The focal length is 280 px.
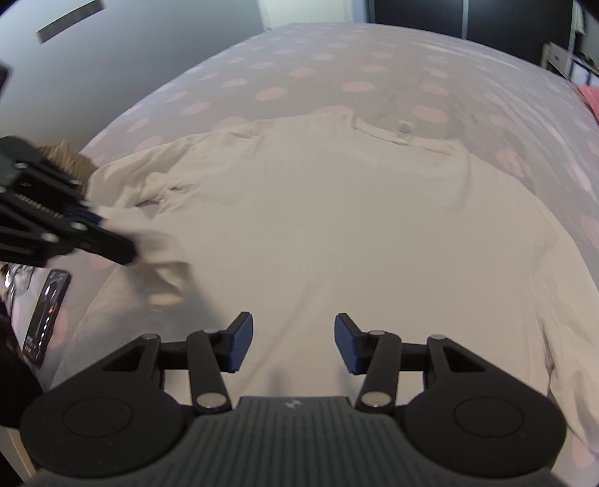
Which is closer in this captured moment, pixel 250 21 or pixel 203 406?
pixel 203 406

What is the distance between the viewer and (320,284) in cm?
26.4

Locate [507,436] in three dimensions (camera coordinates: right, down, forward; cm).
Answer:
(4.4, 3.8, 3.7)

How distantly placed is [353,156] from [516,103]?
55.3 centimetres

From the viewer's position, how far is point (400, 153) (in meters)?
0.366

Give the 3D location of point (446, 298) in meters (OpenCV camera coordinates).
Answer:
(0.140, 0.040, 0.239)

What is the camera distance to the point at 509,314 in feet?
0.709

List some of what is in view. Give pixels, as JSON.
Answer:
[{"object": "black phone", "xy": [46, 318]}]

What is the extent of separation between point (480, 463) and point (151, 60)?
2023mm

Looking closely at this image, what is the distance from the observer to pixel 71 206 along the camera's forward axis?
147 mm

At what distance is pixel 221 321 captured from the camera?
0.254 meters

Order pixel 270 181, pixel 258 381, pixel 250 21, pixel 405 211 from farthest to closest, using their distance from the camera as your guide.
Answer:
pixel 250 21 > pixel 270 181 > pixel 405 211 > pixel 258 381

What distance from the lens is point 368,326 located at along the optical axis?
9.26 inches

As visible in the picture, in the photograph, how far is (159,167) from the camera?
1.351ft

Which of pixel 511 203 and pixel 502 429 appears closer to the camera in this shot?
pixel 502 429

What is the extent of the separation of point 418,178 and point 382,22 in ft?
7.598

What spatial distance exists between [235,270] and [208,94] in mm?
566

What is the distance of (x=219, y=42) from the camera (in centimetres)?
167.5
